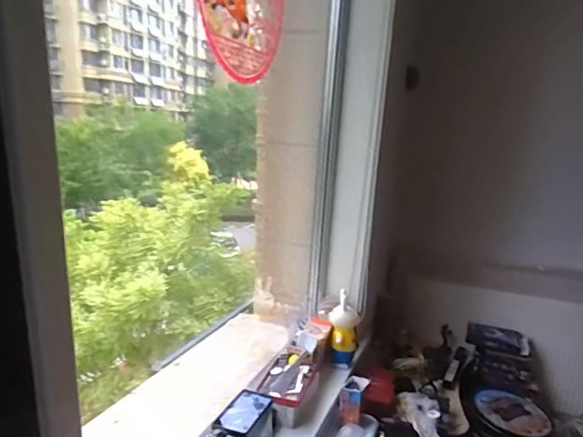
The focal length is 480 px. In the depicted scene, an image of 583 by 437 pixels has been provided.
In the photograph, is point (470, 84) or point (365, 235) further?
point (470, 84)

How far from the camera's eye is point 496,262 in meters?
1.97

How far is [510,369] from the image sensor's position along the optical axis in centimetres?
165.2

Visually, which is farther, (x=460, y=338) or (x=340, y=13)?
(x=460, y=338)

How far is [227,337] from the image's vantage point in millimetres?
1365

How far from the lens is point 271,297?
139.1 centimetres

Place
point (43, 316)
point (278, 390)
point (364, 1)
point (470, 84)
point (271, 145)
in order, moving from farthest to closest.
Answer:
point (470, 84) → point (271, 145) → point (364, 1) → point (278, 390) → point (43, 316)

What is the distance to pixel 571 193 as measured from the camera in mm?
1550

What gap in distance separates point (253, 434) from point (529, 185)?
1.34 m

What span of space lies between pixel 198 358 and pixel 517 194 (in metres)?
1.28

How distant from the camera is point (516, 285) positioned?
6.474ft

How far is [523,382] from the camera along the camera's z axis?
164.9 cm

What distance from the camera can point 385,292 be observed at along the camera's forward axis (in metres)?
1.89

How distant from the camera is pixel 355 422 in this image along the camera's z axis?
1106 millimetres

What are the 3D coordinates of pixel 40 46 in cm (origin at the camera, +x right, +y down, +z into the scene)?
(-22.9, -15.4, 46.9)

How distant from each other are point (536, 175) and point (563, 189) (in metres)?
0.10

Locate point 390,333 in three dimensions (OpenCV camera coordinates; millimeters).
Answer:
(417, 487, 1921)

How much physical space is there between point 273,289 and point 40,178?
1.13 m

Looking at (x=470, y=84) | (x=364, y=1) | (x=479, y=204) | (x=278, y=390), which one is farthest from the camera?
(x=479, y=204)

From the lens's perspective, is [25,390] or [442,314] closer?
[25,390]

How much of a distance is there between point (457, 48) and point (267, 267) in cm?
101.8

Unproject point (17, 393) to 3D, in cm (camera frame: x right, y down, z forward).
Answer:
(-29.4, 19.1, 50.2)

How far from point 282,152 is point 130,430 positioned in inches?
34.72
